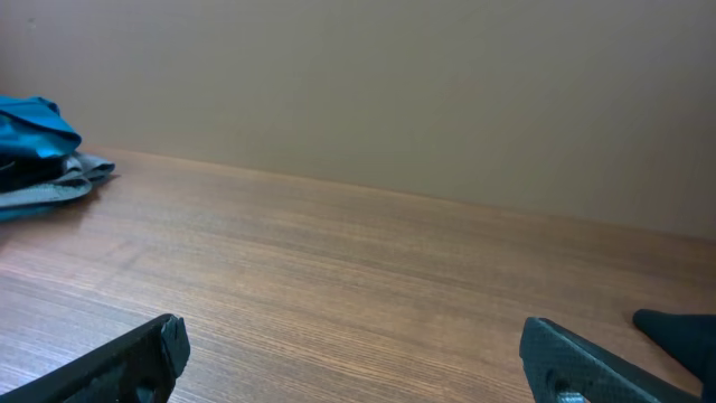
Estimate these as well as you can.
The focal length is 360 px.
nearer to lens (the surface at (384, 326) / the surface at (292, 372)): The surface at (292, 372).
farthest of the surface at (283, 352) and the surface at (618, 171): The surface at (618, 171).
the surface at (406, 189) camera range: 0.631 m.
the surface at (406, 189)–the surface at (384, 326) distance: 0.322 m.
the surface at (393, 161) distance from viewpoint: 0.617 m.
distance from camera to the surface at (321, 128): 0.628 m.
